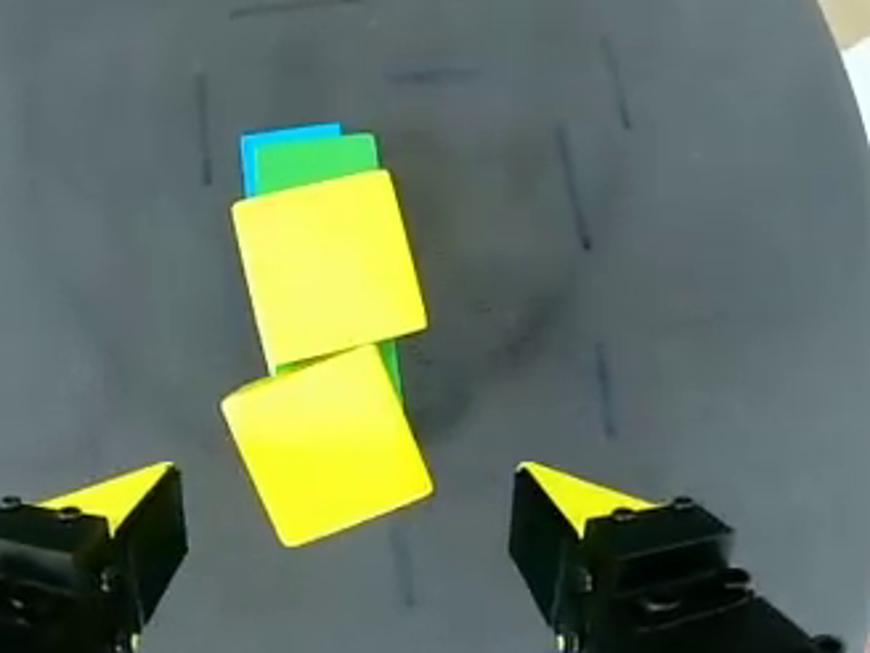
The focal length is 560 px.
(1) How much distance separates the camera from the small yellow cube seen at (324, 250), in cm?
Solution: about 10.0 cm
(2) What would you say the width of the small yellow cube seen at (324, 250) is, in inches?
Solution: about 1.1 in
